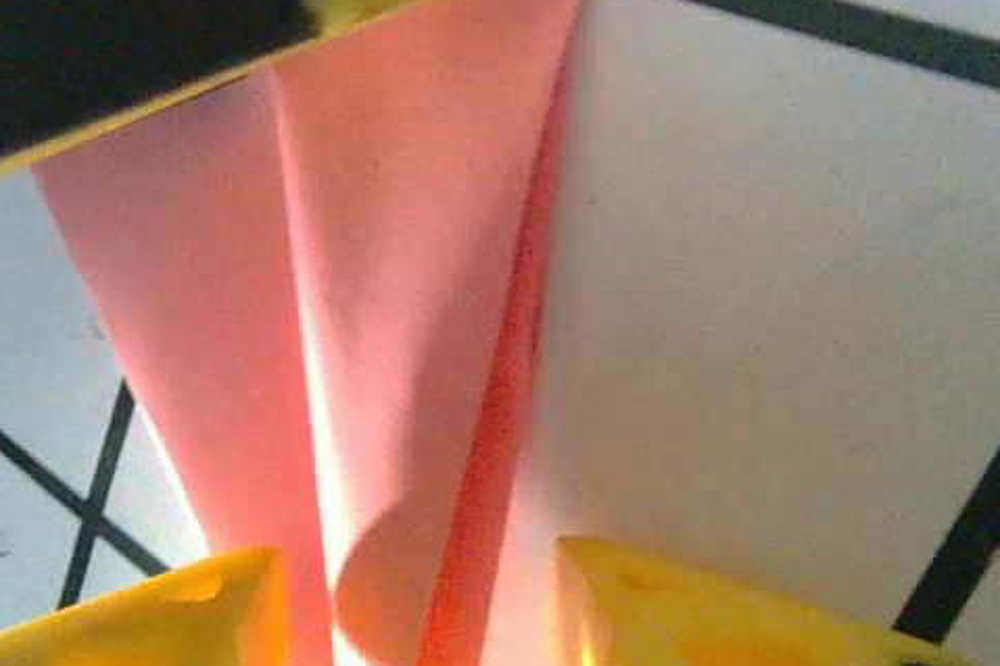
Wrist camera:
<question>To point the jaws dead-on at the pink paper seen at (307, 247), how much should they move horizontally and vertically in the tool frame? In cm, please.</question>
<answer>left by 1.3 cm, up by 3.0 cm</answer>
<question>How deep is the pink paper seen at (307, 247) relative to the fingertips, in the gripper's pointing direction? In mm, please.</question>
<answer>27 mm</answer>
